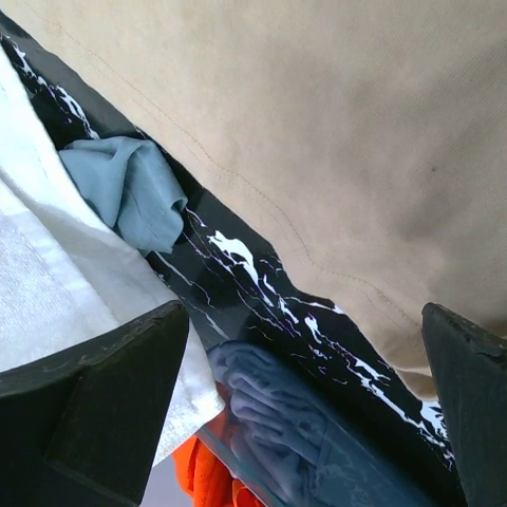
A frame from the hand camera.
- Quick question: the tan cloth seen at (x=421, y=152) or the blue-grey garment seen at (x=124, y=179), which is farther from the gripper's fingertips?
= blue-grey garment
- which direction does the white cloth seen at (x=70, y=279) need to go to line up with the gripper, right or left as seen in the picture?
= right
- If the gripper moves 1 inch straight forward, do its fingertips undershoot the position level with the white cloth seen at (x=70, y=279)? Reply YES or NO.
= YES
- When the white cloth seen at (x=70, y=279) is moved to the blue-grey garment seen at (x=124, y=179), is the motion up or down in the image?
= up
